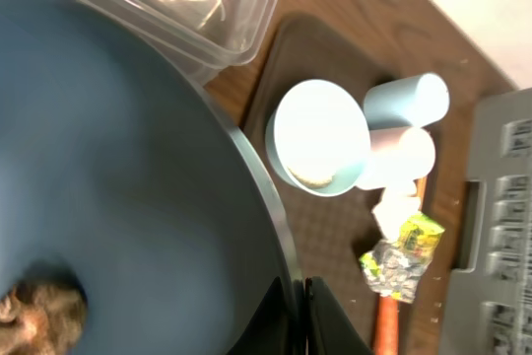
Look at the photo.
| the pale pink cup located at (402, 156) grasp width | 7 centimeters |
| distance from camera to the pale pink cup located at (402, 156) | 34 centimeters |
